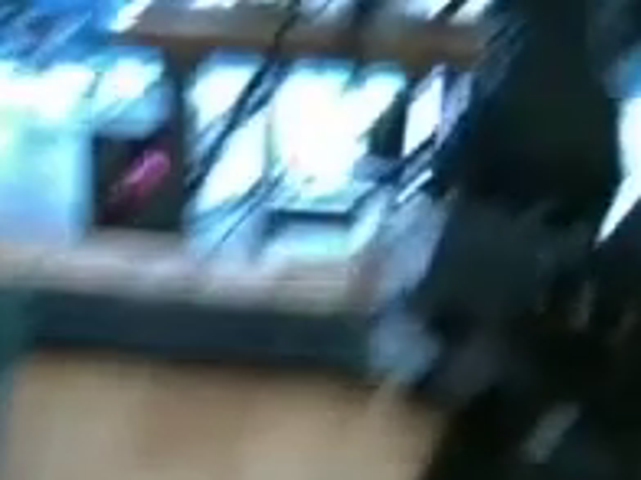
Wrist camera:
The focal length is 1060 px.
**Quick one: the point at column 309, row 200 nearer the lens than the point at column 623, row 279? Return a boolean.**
false

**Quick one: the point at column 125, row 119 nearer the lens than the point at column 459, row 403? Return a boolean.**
false

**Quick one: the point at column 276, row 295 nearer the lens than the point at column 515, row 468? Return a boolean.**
false

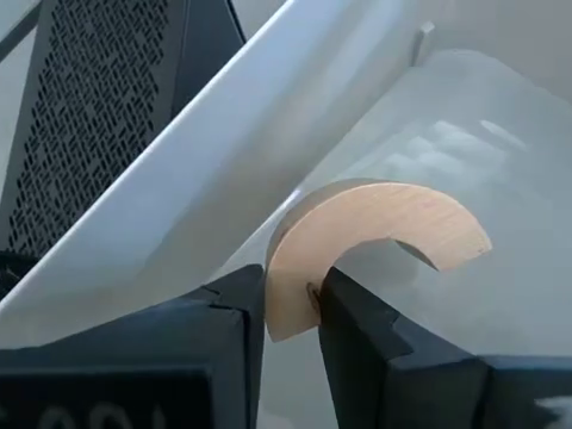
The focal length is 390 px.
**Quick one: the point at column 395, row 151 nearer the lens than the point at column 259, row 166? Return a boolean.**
false

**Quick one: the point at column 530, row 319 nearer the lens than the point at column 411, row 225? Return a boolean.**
false

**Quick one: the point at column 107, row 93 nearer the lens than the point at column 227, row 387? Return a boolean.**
false

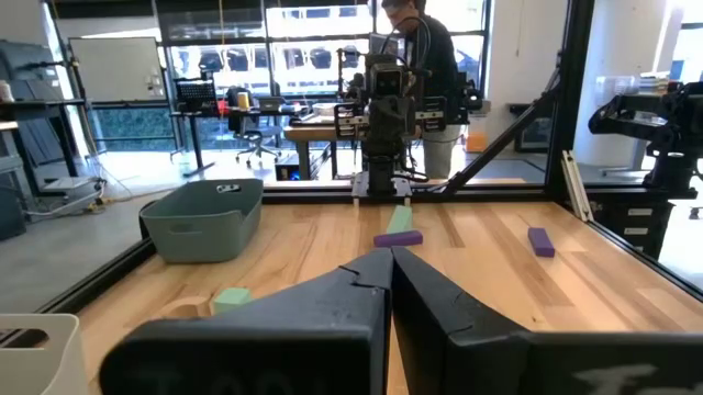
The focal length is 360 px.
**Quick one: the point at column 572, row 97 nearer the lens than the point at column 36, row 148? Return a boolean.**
true

